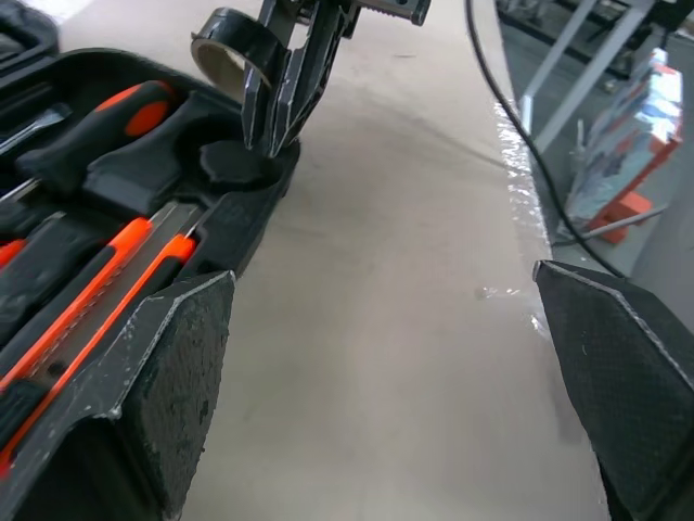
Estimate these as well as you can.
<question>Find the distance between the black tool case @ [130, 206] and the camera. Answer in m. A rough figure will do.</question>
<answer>0.18</answer>
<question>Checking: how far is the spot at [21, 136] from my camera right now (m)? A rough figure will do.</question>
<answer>0.19</answer>
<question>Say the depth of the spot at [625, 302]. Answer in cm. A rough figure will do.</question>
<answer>7</answer>
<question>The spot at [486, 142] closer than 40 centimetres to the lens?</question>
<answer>Yes.</answer>
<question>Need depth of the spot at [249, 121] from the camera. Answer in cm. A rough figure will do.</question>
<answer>20</answer>
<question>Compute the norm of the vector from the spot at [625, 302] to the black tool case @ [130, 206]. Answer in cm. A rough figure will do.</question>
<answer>18</answer>
